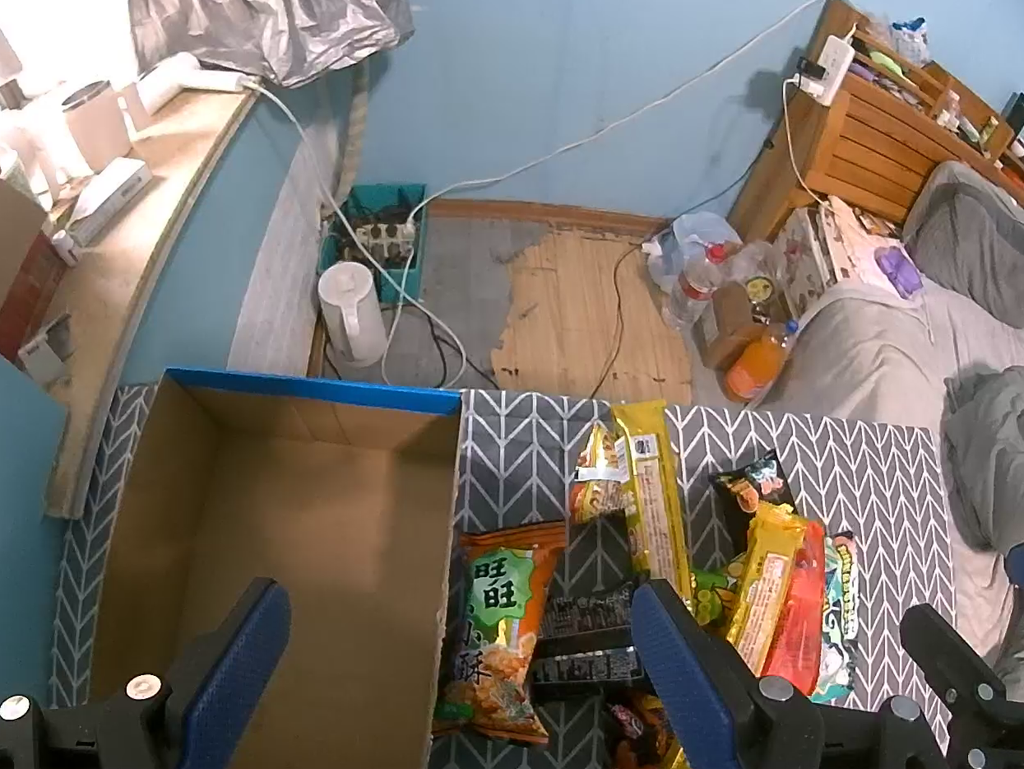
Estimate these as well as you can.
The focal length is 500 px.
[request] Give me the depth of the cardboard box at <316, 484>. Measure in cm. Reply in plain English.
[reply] From the lens, the cardboard box at <316, 484> is about 40.2 centimetres away.
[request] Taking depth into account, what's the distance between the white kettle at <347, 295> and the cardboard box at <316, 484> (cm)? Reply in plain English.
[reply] Going straight from the white kettle at <347, 295> to the cardboard box at <316, 484> covers 71.6 centimetres.
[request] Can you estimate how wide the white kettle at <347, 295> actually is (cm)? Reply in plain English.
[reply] The span of the white kettle at <347, 295> from edge to edge is 12.4 centimetres.
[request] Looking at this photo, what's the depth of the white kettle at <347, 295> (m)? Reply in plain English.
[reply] Relative to the camera, the white kettle at <347, 295> sits at a depth of 1.017 metres.
